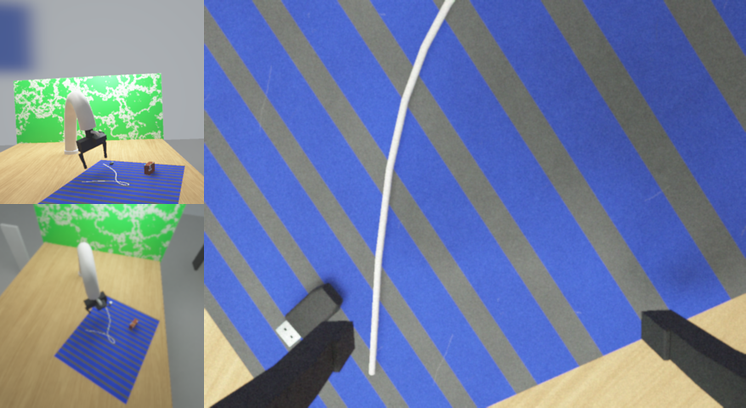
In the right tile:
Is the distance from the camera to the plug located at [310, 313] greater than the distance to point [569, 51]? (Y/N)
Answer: Y.
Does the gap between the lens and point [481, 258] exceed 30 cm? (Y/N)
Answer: N.
